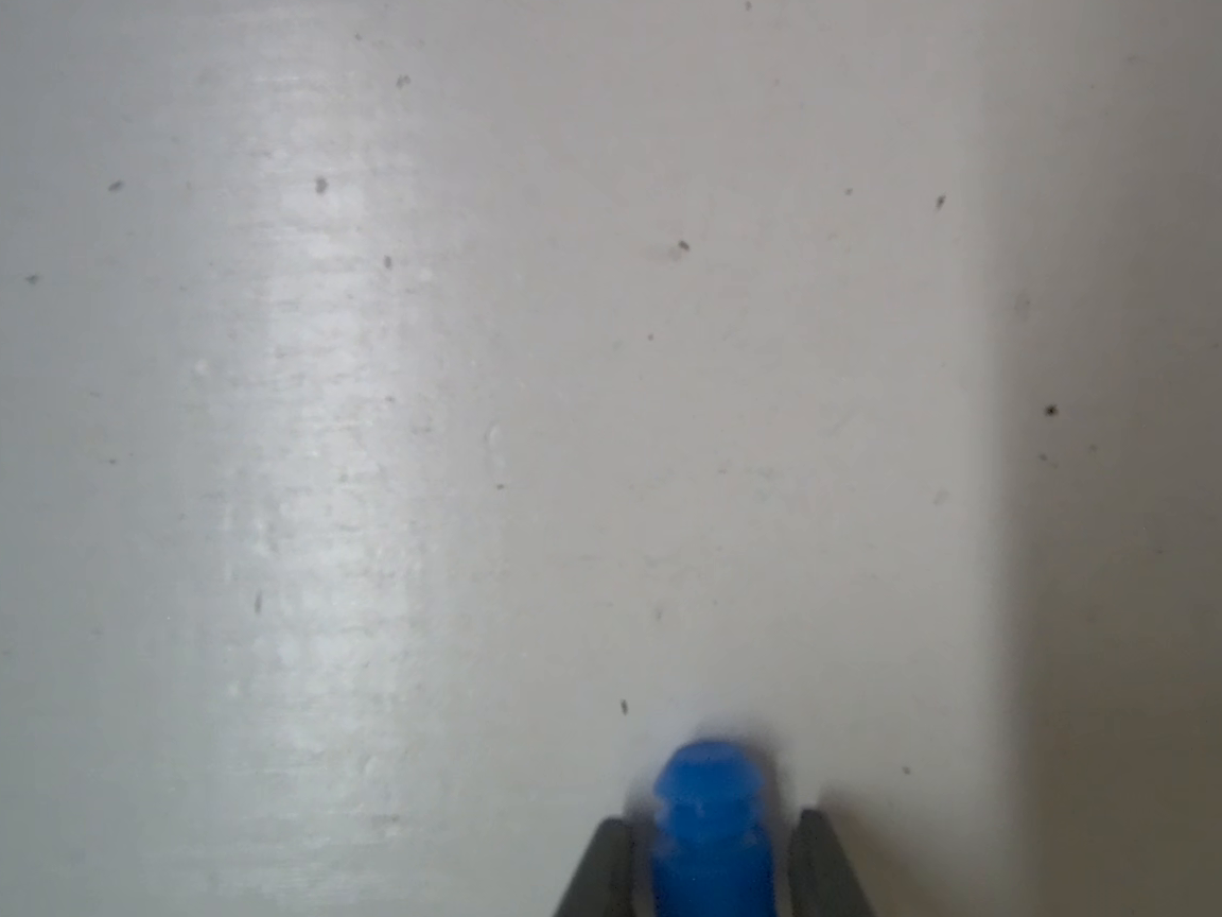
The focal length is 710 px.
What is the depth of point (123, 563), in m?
0.094
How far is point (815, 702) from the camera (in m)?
0.098
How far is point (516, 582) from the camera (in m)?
0.096
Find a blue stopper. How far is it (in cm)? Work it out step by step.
Location: (712, 848)
Opposite edges: (651, 858), (770, 849)
Size in pixels = sqrt((770 - 651)^2 + (858 - 849)^2) = 119 px
Real size: about 1.5 cm
Depth = focal length * real size / size in pixels = 710 * 1.5 / 119 = 8.9 cm
